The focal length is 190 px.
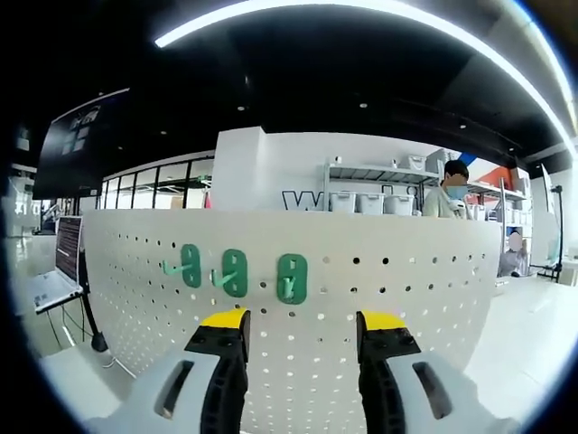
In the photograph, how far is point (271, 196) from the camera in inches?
107.34

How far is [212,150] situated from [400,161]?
3407 mm

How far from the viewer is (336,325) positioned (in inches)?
5.90

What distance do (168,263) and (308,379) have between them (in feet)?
0.64

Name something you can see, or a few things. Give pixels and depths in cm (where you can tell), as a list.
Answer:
- pegboard [387,298]: 14.5 cm
- laptop [54,271]
- person [450,194]

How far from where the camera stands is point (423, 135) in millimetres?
2398

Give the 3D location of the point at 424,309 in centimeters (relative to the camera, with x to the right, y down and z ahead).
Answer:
(11.9, 8.3, 14.1)

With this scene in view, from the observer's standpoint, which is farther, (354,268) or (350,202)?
(350,202)

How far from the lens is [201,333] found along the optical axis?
6.9cm

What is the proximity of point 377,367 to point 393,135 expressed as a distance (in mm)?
3204

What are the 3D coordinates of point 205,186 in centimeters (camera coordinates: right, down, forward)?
(-186.3, -71.8, 344.0)

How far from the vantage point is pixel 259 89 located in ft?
6.58

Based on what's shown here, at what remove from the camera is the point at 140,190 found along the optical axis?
11.927ft

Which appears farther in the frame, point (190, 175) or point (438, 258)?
point (190, 175)

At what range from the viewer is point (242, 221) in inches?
6.27

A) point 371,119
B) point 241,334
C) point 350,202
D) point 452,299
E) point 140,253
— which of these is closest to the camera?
point 241,334

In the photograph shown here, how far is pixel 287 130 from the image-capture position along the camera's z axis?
9.157 feet

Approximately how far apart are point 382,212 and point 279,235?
2125 mm
